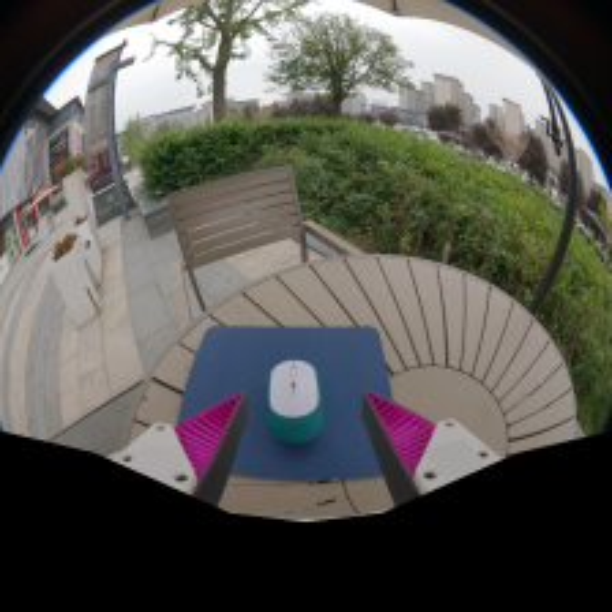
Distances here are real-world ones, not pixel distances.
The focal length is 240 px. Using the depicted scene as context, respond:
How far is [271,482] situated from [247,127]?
3483 mm

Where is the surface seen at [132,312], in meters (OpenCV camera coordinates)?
(-1.253, 0.057, 1.384)

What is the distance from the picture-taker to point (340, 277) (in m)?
0.435

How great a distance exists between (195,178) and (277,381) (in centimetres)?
301.8

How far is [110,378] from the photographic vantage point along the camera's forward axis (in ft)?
3.251

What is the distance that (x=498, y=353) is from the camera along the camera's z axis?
0.292 meters

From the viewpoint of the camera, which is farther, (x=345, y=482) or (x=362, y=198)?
(x=362, y=198)

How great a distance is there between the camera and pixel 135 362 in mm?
1095

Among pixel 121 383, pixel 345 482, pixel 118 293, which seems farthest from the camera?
pixel 118 293

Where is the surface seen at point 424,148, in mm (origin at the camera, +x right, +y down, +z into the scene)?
(1318, -1736, 1978)

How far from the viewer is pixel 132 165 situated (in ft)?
10.610

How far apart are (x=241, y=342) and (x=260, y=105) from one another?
5.377 meters

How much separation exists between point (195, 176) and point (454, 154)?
3074mm

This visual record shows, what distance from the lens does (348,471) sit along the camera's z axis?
0.196m

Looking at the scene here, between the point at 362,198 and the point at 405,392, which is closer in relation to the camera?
the point at 405,392

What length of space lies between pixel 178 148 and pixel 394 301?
116.58 inches

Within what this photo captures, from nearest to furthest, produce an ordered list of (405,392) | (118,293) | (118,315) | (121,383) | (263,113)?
(405,392)
(121,383)
(118,315)
(118,293)
(263,113)

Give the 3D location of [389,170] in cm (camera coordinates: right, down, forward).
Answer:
(65.2, -105.5, 158.4)

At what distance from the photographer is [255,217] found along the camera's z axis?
797 millimetres

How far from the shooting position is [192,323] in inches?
13.81

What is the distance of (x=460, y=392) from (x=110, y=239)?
12.765 ft

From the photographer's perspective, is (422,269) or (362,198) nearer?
(422,269)

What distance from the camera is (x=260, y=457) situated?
208 mm
